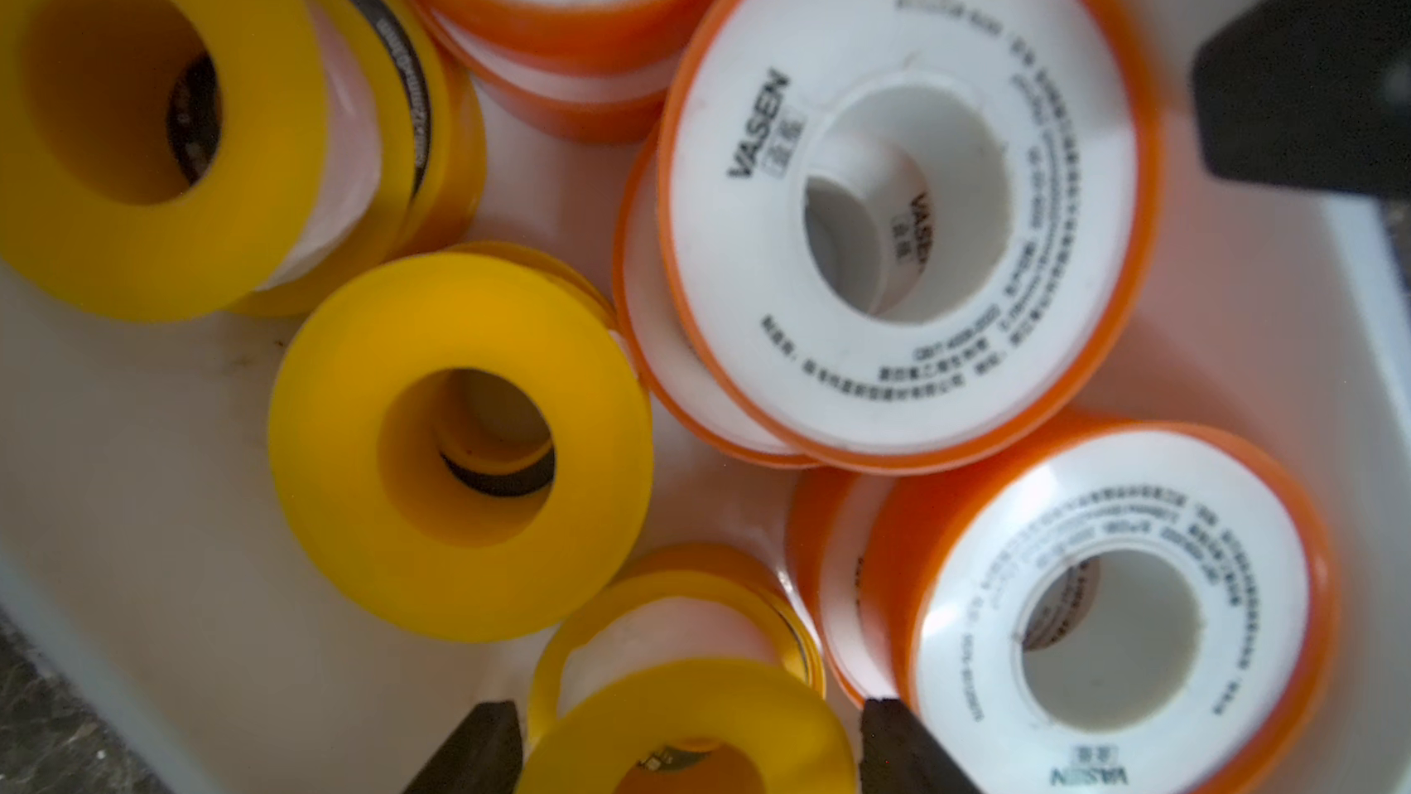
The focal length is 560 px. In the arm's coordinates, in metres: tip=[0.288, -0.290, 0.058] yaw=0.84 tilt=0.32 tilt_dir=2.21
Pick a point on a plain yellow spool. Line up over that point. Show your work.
Plain yellow spool: pixel (783, 769)
Spot straight below the gripper: (686, 726)
Offset right in the image ≈ 0.015 m
Offset up in the image ≈ -0.002 m
Image right, in the arm's axes = (cos(yaw), sin(yaw)) = (cos(0.84), sin(0.84)) = (0.667, 0.745)
Image up, in the arm's axes = (-sin(yaw), cos(yaw)) = (-0.745, 0.667)
Move = offset right × image right + offset up × image up = 0.015 × (0.667, 0.745) + (-0.002) × (-0.745, 0.667) = (0.011, 0.010) m
Target = tip + move = (0.288, -0.290) + (0.011, 0.010) = (0.299, -0.280) m
Length of the move = √(0.011² + 0.010²) = 0.015 m
Lined up before the move (within 0.02 m)? 0.015 < 0.02, so yes
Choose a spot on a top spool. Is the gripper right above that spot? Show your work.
Top spool: pixel (927, 161)
Spot straight below the gripper: (686, 726)
Offset right in the image ≈ 0.037 m
Offset up in the image ≈ 0.087 m
Image right, in the arm's axes = (cos(yaw), sin(yaw)) = (cos(0.84), sin(0.84)) = (0.667, 0.745)
Image up, in the arm's axes = (-sin(yaw), cos(yaw)) = (-0.745, 0.667)
Move = offset right × image right + offset up × image up = 0.037 × (0.667, 0.745) + 0.087 × (-0.745, 0.667) = (-0.040, 0.086) m
Target = tip + move = (0.288, -0.290) + (-0.040, 0.086) = (0.248, -0.204) m
Length of the move = √((-0.040)² + 0.086²) = 0.095 m
Lined up (within 0.02 m)? 0.095 ≥ 0.02, so no
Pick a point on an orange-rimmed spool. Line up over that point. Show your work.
Orange-rimmed spool: pixel (1119, 776)
Spot straight below the gripper: (686, 726)
Offset right in the image ≈ 0.073 m
Offset up in the image ≈ -0.007 m
Image right, in the arm's axes = (cos(yaw), sin(yaw)) = (cos(0.84), sin(0.84)) = (0.667, 0.745)
Image up, in the arm's axes = (-sin(yaw), cos(yaw)) = (-0.745, 0.667)
Move = offset right × image right + offset up × image up = 0.073 × (0.667, 0.745) + (-0.007) × (-0.745, 0.667) = (0.054, 0.050) m
Target = tip + move = (0.288, -0.290) + (0.054, 0.050) = (0.342, -0.240) m
Length of the move = √(0.054² + 0.050²) = 0.074 m
Lined up before the move (within 0.02 m)? 0.074 ≥ 0.02, so no
